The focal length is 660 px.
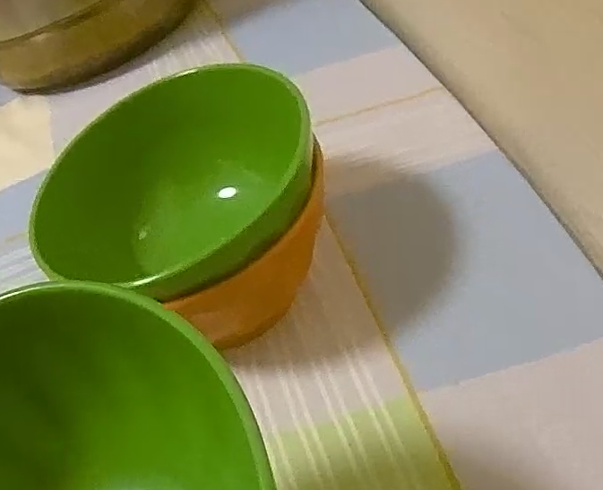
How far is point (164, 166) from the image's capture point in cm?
37.7

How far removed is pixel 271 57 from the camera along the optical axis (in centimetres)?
54.5

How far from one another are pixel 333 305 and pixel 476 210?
0.341 feet

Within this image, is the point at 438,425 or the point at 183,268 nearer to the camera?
the point at 183,268

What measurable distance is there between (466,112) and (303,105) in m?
0.18

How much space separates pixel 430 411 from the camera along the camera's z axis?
12.08 inches

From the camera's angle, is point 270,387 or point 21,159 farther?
point 21,159

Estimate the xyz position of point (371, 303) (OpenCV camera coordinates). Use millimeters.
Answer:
(37, 30, 357)

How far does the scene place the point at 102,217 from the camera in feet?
1.18

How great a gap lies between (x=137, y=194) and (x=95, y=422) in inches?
8.48

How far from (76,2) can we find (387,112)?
28.0 cm

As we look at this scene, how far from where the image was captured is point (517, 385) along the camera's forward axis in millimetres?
306

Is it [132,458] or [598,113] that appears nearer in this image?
[132,458]

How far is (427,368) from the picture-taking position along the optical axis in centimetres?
32.3

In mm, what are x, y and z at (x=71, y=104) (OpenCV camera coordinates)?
(-204, -134, 580)

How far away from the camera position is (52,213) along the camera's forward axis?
0.33 m

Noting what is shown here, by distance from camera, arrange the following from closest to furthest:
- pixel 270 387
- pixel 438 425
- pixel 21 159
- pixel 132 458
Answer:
pixel 132 458
pixel 438 425
pixel 270 387
pixel 21 159

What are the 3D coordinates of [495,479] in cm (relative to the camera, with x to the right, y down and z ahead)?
(8.8, 10.1, 27.7)

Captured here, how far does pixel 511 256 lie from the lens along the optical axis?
0.36 m

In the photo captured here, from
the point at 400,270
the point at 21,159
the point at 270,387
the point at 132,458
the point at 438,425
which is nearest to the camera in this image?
the point at 132,458

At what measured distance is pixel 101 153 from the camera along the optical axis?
14.29 inches

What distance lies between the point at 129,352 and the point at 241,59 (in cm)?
43.2

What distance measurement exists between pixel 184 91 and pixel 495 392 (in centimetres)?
22.6
